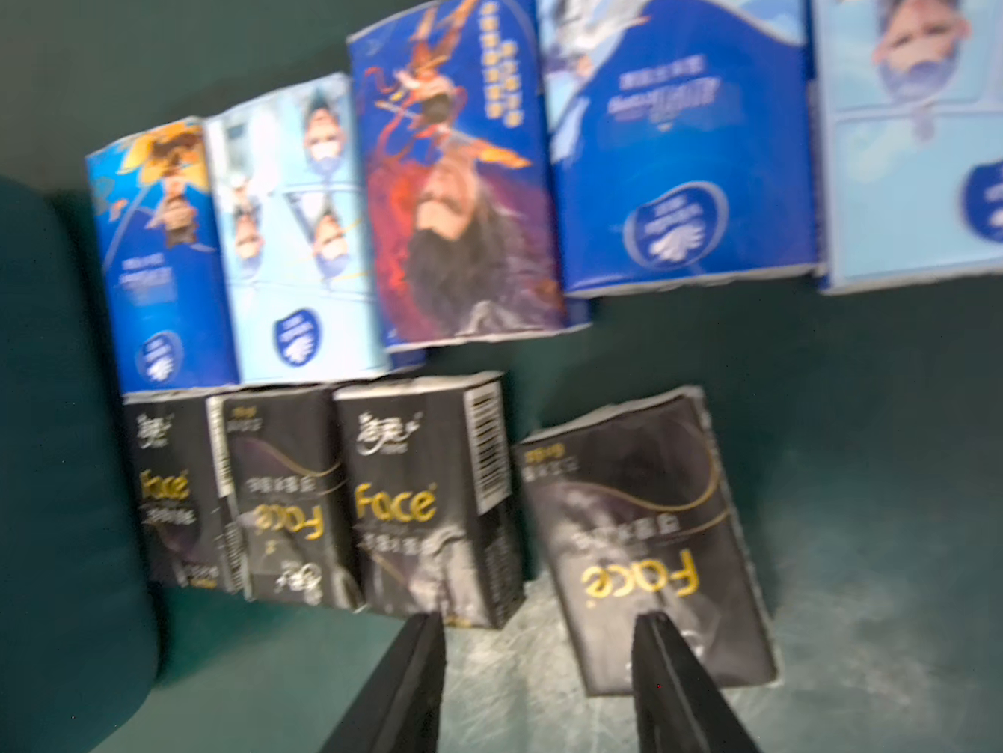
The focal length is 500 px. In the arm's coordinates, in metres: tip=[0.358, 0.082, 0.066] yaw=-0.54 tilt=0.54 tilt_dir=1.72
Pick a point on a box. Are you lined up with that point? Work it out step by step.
Box: at (627, 489)
Where the gripper would land: (564, 580)
Gap right in the picture ≈ 0.015 m
Gap up in the picture ≈ 0.023 m
Picture right, in the arm's axes = (cos(yaw), sin(yaw)) = (cos(-0.54), sin(-0.54)) = (0.858, -0.514)
Picture up, in the arm's axes = (-sin(yaw), cos(yaw)) = (0.514, 0.858)
Move = gap right × picture right + gap up × picture up = 0.015 × (0.858, -0.514) + 0.023 × (0.514, 0.858) = (0.025, 0.012) m
New position = tip + move = (0.358, 0.082) + (0.025, 0.012) = (0.383, 0.094) m
Length of the move = √(0.025² + 0.012²) = 0.028 m
Lined up (within 0.02 m)? 0.028 ≥ 0.02, so no
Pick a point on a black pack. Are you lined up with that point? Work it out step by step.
Black pack: at (422, 430)
Where the gripper would land: (564, 580)
Gap right in the picture ≈ -0.039 m
Gap up in the picture ≈ 0.032 m
Picture right, in the arm's axes = (cos(yaw), sin(yaw)) = (cos(-0.54), sin(-0.54)) = (0.858, -0.514)
Picture up, in the arm's axes = (-sin(yaw), cos(yaw)) = (0.514, 0.858)
Move = gap right × picture right + gap up × picture up = -0.039 × (0.858, -0.514) + 0.032 × (0.514, 0.858) = (-0.017, 0.048) m
New position = tip + move = (0.358, 0.082) + (-0.017, 0.048) = (0.341, 0.130) m
Length of the move = √((-0.017)² + 0.048²) = 0.051 m
Lined up (within 0.02 m)? 0.051 ≥ 0.02, so no
